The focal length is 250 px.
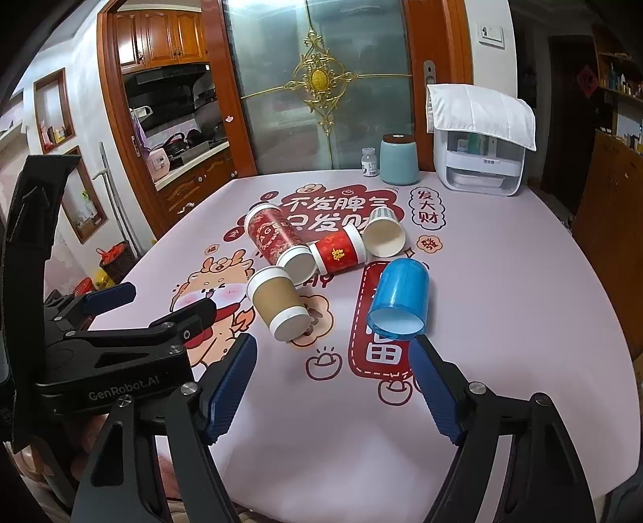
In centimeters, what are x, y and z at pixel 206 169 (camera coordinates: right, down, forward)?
(-98.0, -82.7, 161.0)

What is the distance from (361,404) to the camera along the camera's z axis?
248mm

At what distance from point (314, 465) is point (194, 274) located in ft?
1.405

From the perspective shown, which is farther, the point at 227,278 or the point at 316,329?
the point at 227,278

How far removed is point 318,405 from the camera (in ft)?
0.828

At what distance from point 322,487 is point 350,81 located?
0.941 meters

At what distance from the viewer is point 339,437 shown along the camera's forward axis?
221 millimetres

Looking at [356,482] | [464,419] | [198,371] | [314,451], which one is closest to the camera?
[464,419]

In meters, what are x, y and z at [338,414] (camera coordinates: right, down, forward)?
(0.006, 0.153, 0.242)

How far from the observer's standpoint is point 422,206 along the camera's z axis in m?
0.541

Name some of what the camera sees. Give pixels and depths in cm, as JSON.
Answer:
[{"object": "table", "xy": [522, 322], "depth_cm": 28.2}]

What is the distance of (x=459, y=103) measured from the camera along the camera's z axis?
423 mm

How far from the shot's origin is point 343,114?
2.293 feet

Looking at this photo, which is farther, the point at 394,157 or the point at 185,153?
the point at 185,153

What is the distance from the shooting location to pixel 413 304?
0.273 m

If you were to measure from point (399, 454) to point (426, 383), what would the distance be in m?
0.173

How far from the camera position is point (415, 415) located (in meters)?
0.227

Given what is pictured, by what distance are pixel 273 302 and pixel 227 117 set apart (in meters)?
0.825
